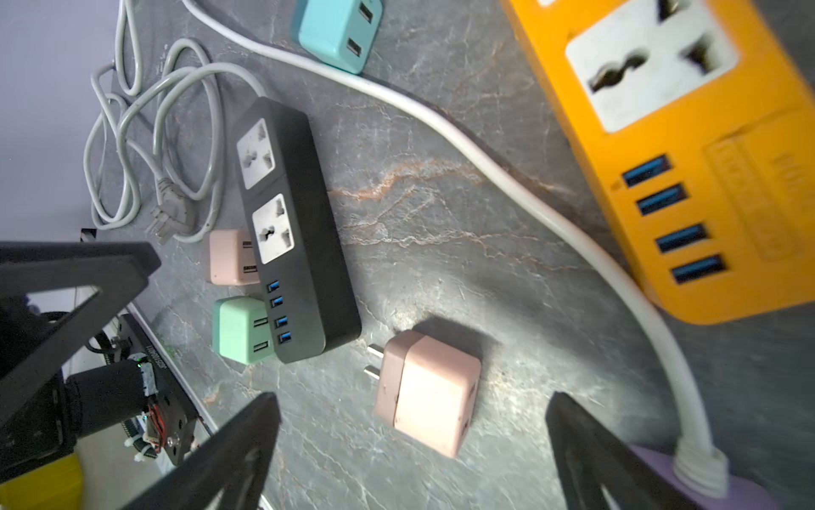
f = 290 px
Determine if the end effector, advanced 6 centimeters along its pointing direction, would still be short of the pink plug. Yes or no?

no

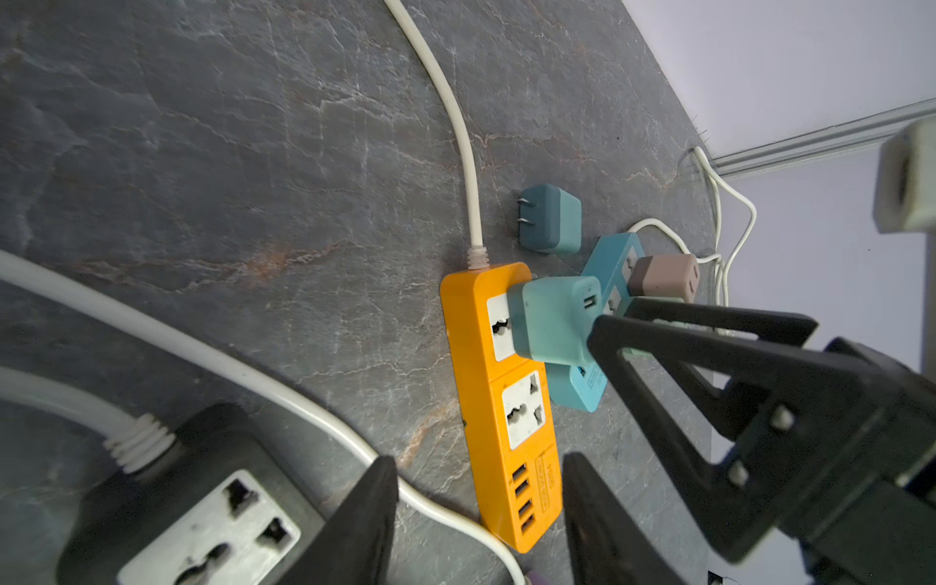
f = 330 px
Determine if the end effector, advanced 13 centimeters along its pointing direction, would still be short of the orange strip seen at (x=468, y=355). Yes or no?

no

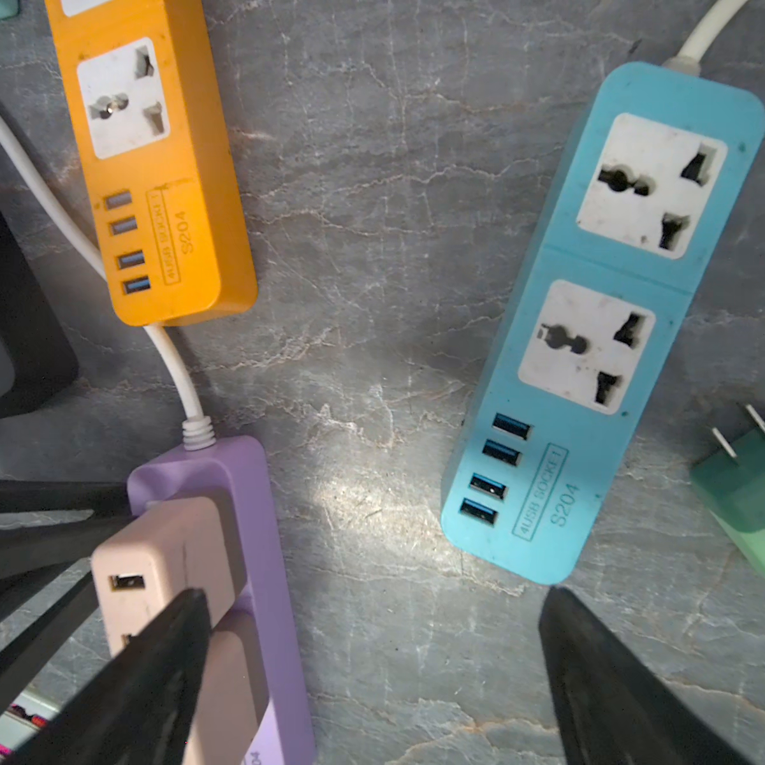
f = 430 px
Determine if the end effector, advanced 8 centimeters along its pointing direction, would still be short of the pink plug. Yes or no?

no

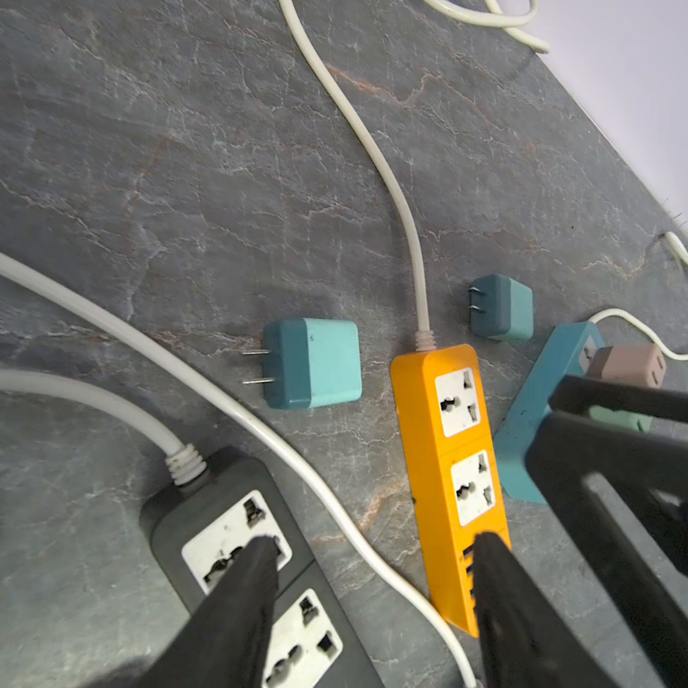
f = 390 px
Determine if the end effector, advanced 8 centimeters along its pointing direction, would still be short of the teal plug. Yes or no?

yes

